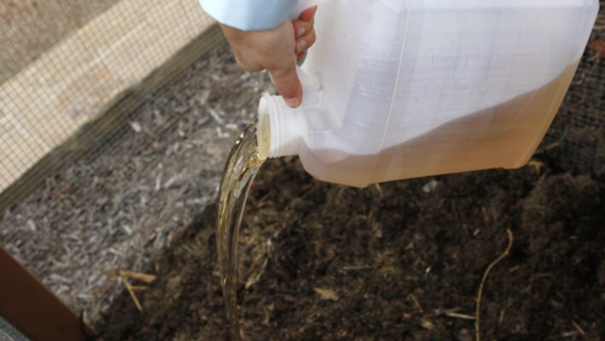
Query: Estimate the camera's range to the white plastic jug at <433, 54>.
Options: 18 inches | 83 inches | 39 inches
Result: 39 inches
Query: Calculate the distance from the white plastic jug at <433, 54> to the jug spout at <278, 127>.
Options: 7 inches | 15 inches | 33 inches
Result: 7 inches
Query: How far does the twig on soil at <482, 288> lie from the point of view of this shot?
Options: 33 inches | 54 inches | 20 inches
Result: 54 inches
